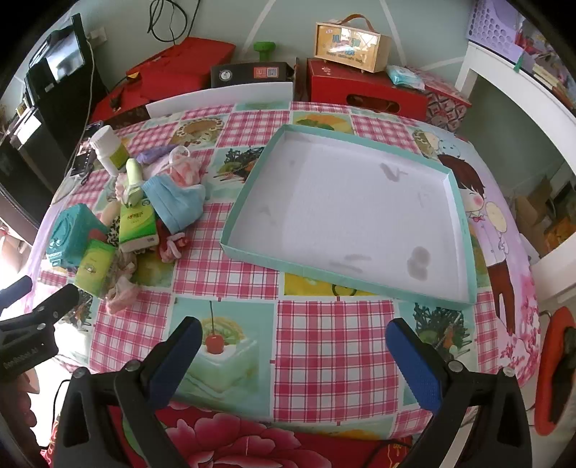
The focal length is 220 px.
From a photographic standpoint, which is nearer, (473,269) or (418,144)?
(473,269)

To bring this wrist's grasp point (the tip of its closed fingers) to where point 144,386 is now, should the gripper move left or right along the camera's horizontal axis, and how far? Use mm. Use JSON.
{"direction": "left", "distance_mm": 52}

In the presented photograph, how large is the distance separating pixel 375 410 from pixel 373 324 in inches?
3.55

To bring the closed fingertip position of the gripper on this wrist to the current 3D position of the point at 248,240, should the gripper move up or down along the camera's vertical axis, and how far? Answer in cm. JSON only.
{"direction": "up", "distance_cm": 5.1}

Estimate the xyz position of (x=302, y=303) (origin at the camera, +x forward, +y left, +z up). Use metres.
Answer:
(0.217, -0.011, -0.050)

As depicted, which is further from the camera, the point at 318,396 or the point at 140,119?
the point at 140,119

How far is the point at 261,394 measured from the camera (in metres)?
0.17

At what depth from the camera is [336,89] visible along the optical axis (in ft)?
1.41

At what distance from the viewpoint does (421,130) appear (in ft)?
1.22

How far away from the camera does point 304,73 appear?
0.51 metres

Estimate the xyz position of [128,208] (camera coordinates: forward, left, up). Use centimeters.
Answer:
(20.9, 19.6, 5.5)

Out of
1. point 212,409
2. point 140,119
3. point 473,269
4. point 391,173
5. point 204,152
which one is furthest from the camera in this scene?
point 140,119

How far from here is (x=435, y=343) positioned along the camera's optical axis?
192 mm

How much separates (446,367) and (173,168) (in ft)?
1.07

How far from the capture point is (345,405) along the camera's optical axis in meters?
0.17

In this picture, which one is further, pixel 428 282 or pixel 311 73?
pixel 311 73

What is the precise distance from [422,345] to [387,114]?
50.8cm

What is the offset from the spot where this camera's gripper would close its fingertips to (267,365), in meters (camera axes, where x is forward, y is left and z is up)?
(0.058, 0.024, -0.067)

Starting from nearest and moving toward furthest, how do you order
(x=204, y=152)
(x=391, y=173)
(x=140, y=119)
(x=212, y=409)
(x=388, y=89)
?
(x=212, y=409) < (x=391, y=173) < (x=204, y=152) < (x=388, y=89) < (x=140, y=119)

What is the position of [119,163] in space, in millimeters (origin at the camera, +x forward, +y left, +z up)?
(299, 328, 172)

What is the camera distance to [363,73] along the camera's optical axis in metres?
0.44

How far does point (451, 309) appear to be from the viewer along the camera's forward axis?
20.4cm

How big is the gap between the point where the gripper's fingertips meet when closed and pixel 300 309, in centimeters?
8.7

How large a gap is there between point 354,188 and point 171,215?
234 millimetres

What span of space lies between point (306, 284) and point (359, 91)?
20.02 inches

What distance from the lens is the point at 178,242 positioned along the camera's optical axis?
228 millimetres

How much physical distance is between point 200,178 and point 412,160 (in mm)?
334
